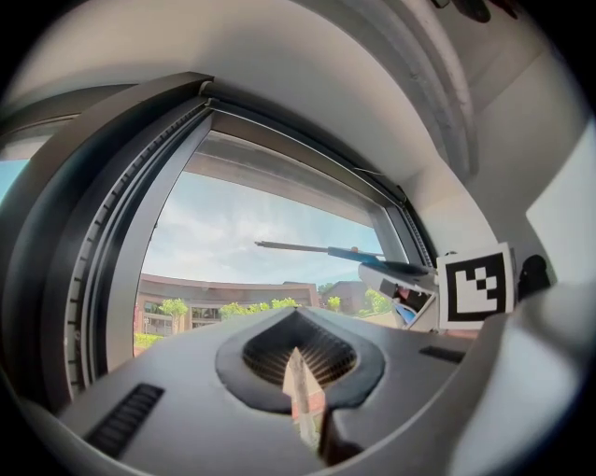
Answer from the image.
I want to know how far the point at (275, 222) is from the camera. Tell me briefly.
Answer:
In this image, the depth of the point at (275, 222) is roughly 37.6 cm.
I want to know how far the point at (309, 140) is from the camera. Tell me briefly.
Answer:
In this image, the depth of the point at (309, 140) is roughly 28.2 cm.
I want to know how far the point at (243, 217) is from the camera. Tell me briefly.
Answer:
In this image, the depth of the point at (243, 217) is roughly 33.2 cm.
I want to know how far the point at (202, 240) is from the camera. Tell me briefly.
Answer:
In this image, the depth of the point at (202, 240) is roughly 26.6 cm.
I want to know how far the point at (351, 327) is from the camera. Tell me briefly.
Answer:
In this image, the depth of the point at (351, 327) is roughly 7.2 cm.
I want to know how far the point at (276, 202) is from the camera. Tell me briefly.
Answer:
In this image, the depth of the point at (276, 202) is roughly 39.5 cm.
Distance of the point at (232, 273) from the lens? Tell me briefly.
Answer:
Seen from the camera, the point at (232, 273) lies at a depth of 28.1 cm.
